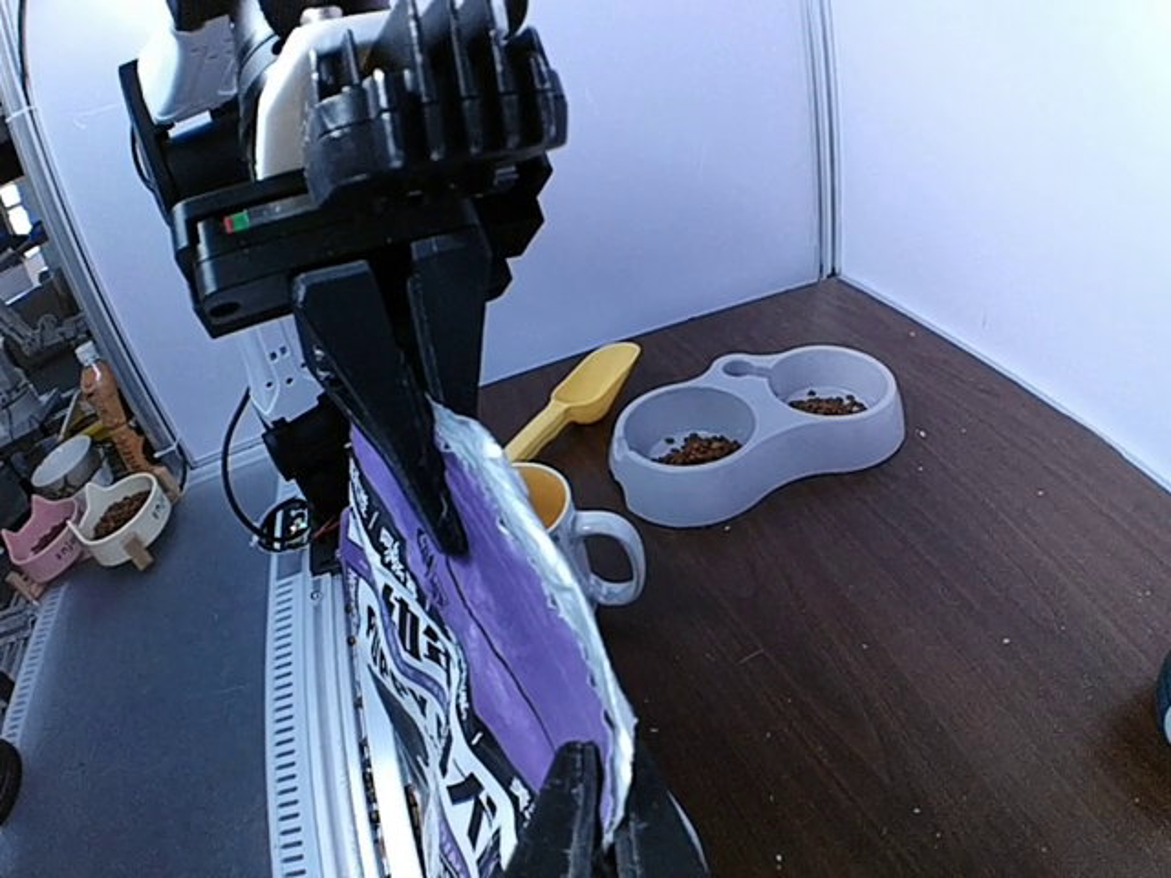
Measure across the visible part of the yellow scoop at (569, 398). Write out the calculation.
Real size: about 5.5 cm
Edges: (557, 386), (592, 421)
Size in the image = sqrt((592 - 557)^2 + (421 - 386)^2) = 49 px
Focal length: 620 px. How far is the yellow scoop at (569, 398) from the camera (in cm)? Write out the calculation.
Depth = focal length * real size / size in the image = 620 * 5.5 / 49 = 69.6 cm
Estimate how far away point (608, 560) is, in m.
0.500
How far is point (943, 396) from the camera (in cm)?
61.5
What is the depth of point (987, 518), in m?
0.468
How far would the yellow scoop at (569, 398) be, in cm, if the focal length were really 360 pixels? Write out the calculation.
Depth = focal length * real size / size in the image = 360 * 5.5 / 49 = 40.4 cm
